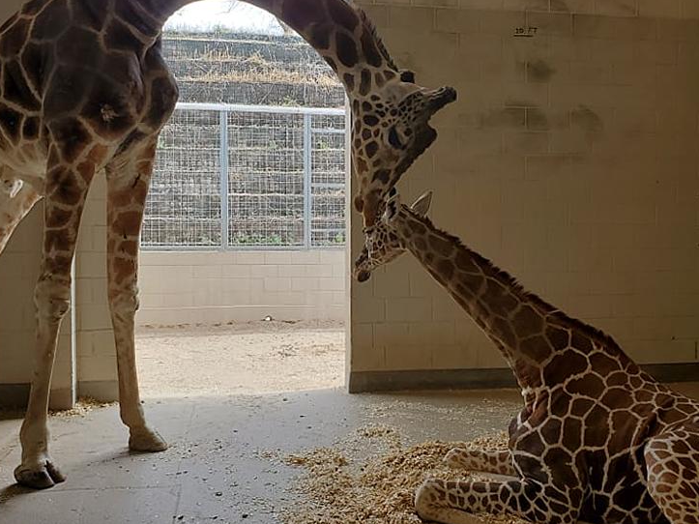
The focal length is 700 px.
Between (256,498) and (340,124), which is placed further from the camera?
(340,124)

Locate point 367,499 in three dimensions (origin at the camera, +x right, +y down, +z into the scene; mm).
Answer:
(72, 920, 2762)

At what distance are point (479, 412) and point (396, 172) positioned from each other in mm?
1876

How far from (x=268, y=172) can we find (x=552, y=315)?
6.45 m

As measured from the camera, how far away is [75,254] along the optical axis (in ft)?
14.6

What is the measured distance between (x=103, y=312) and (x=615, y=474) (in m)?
3.26

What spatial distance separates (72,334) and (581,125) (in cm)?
363

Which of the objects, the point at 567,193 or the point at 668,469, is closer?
the point at 668,469

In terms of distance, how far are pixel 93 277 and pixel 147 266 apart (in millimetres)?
3646

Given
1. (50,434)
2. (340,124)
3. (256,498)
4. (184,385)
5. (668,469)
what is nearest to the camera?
(668,469)

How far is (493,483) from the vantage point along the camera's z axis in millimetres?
2455

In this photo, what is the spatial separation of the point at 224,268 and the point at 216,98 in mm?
2248

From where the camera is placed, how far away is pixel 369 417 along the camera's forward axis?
4081mm

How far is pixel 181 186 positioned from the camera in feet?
27.6

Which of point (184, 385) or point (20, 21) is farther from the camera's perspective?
point (184, 385)

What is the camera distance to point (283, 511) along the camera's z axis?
8.90ft

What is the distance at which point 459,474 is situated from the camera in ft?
9.54

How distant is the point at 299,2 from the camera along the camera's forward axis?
3.00m

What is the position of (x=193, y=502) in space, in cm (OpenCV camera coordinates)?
(-61, 94, 282)

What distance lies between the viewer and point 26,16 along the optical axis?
3.17 metres

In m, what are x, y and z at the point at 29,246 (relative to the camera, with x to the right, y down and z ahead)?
(-1.92, -0.10, 4.29)

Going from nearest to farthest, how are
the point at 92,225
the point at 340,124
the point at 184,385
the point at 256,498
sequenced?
the point at 256,498 → the point at 92,225 → the point at 184,385 → the point at 340,124

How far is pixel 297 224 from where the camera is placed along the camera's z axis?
857cm
